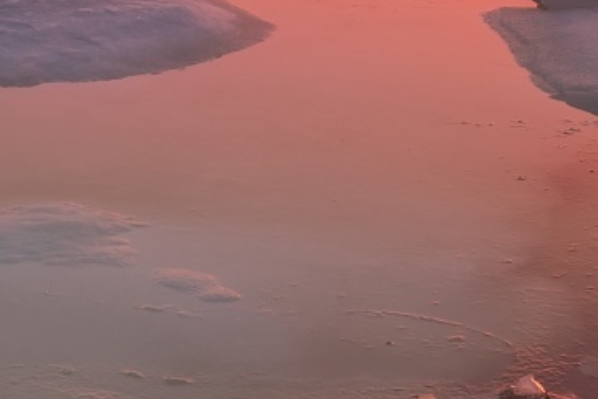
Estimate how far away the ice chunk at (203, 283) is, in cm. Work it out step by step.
Edges: (156, 275), (240, 296)
Physical size ~ 28.1 cm
Size in the image = sqrt((240 - 156)**2 + (296 - 275)**2) = 87 px
Focal length ~ 1850 px
Depth = focal length * physical size / size in the image = 1850 * 28.1 / 87 = 597.5 cm
